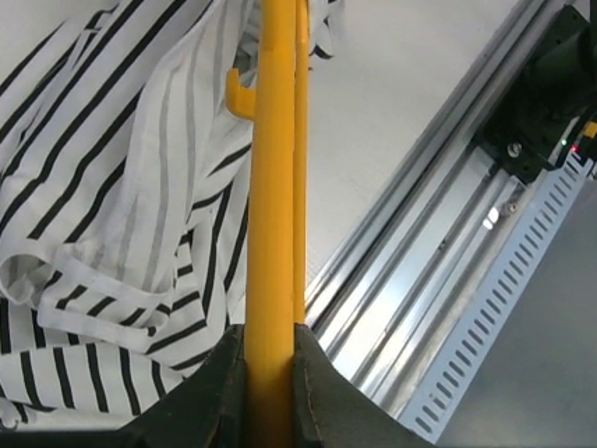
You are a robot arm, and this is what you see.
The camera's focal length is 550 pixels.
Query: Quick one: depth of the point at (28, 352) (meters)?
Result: 0.292 meters.
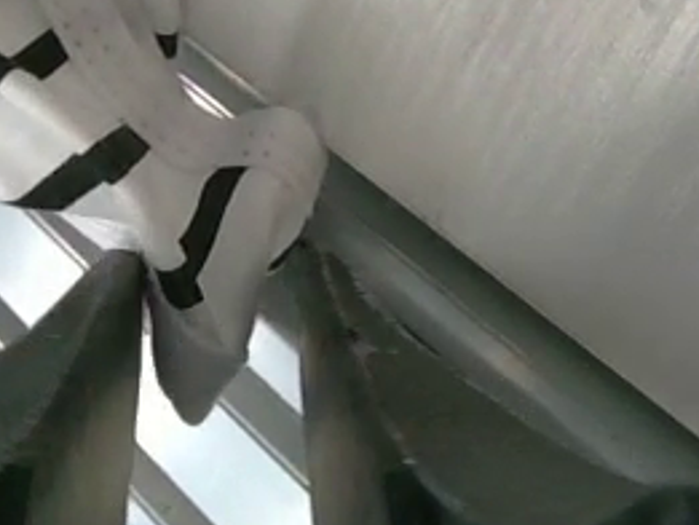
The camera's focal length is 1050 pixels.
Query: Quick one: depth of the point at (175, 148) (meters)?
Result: 0.144 meters.
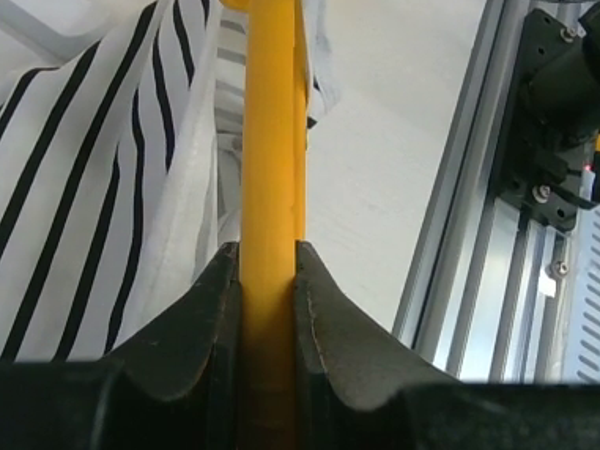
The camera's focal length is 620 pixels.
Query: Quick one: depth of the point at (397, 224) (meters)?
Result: 0.390 meters.
